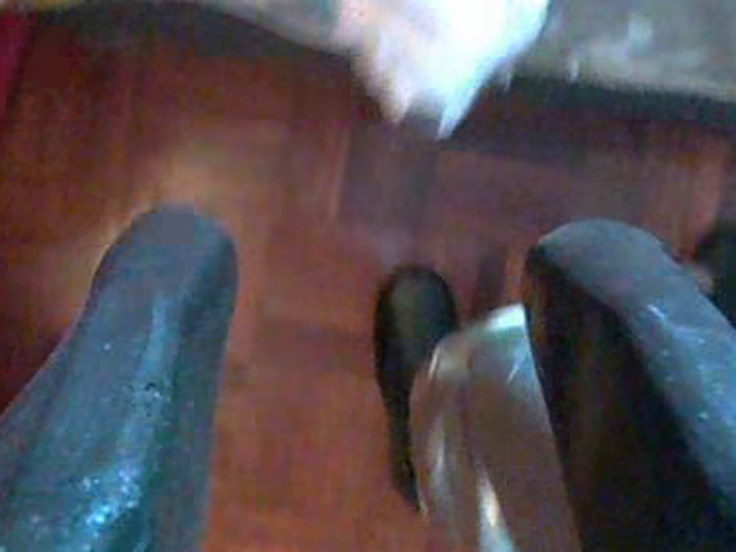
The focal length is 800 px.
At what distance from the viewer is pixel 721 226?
0.684 metres

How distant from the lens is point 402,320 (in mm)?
636

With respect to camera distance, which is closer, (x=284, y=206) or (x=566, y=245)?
(x=566, y=245)

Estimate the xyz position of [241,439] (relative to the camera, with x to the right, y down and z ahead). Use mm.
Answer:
(-111, 142, 686)

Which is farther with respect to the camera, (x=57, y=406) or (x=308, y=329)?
(x=308, y=329)

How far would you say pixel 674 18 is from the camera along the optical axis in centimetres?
30.2

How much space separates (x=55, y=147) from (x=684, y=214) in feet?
1.763

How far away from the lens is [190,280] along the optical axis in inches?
3.19

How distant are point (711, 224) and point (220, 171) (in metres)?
0.421

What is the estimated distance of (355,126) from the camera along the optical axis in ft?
2.160

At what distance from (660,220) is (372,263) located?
0.248m

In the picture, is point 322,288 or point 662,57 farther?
point 322,288

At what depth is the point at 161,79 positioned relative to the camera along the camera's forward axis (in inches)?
25.38

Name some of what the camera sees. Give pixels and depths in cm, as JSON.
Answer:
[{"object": "wooden floor", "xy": [278, 216], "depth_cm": 66.6}]

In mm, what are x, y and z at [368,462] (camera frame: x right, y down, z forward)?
(-1, 162, 694)

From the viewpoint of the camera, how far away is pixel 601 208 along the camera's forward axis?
2.237ft

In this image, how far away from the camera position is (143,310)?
7.3 centimetres
